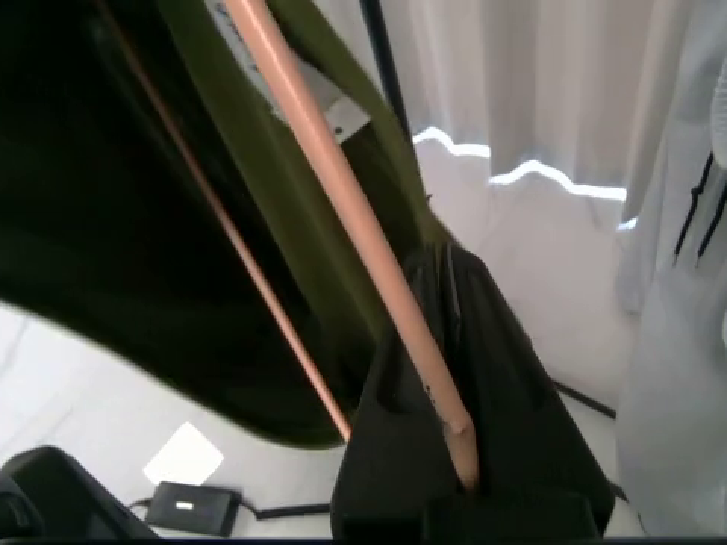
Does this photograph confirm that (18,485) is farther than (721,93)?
Yes

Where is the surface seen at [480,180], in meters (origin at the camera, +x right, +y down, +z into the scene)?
(0.378, -0.294, 1.533)

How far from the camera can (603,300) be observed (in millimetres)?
1204

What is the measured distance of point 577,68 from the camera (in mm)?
1148

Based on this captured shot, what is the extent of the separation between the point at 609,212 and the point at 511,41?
54.1cm

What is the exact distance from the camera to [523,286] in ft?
4.243

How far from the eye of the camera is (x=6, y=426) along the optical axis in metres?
1.442

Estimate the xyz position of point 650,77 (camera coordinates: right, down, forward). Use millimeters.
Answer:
(634, -430, 1021)

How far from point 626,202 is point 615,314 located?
1.078 ft

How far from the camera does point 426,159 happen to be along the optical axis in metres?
1.641

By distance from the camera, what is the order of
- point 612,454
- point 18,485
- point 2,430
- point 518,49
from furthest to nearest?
point 2,430, point 518,49, point 612,454, point 18,485

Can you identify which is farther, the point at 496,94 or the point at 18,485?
the point at 496,94

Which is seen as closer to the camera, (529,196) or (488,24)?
(488,24)

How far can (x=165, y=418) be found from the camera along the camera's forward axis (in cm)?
132.7

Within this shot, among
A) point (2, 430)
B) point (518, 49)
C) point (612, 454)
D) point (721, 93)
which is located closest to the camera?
point (721, 93)

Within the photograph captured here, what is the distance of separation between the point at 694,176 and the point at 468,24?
965mm

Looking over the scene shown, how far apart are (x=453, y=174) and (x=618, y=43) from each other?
2.098ft

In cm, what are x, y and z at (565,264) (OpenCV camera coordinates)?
(55.4, -2.4, 129.2)

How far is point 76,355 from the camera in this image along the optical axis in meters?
1.515

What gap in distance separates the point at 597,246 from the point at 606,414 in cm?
47.0

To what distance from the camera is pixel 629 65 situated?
3.447 feet

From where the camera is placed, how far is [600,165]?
4.313 feet

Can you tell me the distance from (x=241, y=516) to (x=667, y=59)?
137.5 cm
